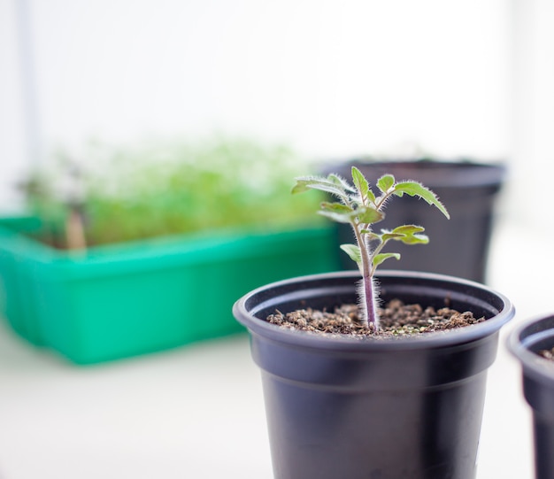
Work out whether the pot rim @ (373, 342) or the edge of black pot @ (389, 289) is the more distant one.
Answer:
Comparing the pot rim @ (373, 342) with the edge of black pot @ (389, 289), the object at greater depth is the edge of black pot.
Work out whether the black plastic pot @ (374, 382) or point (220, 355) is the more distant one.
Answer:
Comparing the black plastic pot @ (374, 382) with point (220, 355), the object at greater depth is point (220, 355).
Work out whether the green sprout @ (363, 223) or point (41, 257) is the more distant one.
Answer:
Comparing the green sprout @ (363, 223) with point (41, 257), the object at greater depth is point (41, 257).
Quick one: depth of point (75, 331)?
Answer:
Along the camera's viewing axis, point (75, 331) is 0.566 m out.
